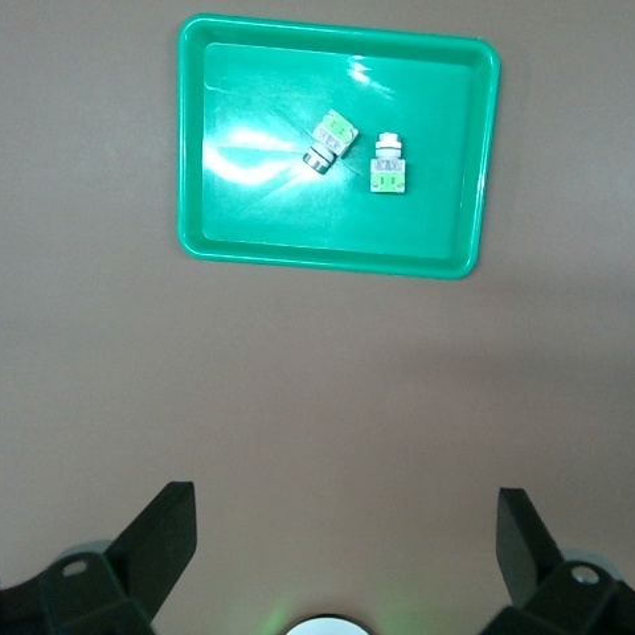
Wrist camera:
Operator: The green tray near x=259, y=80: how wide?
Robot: 338 millimeters.
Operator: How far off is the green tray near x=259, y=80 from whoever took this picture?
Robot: 559 millimeters.
